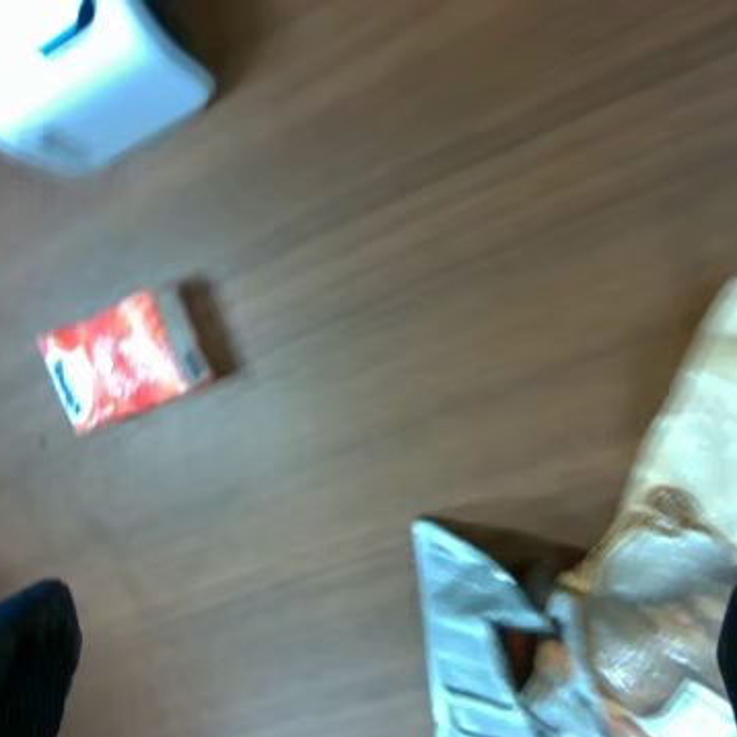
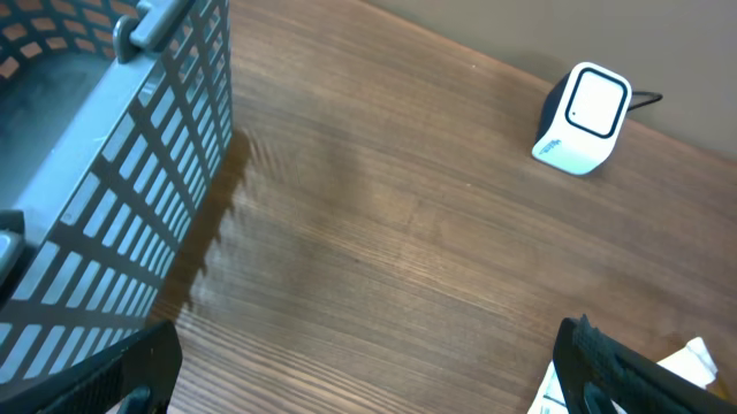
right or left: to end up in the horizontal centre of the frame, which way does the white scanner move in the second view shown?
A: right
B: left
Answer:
B
